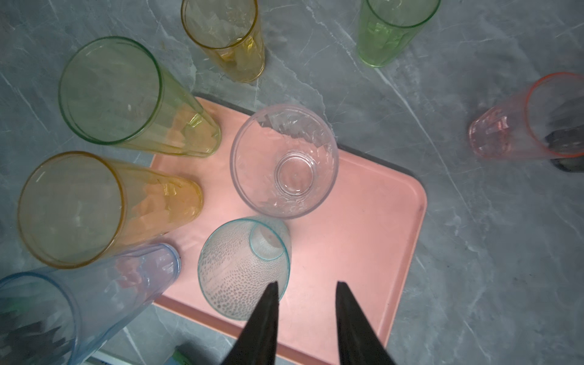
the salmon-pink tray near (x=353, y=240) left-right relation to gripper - Right
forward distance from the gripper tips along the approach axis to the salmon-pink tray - 6.2 inches
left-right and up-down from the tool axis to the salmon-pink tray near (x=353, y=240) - Right: 2.8 inches and down: 4.6 inches
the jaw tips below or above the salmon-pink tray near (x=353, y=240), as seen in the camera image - Below
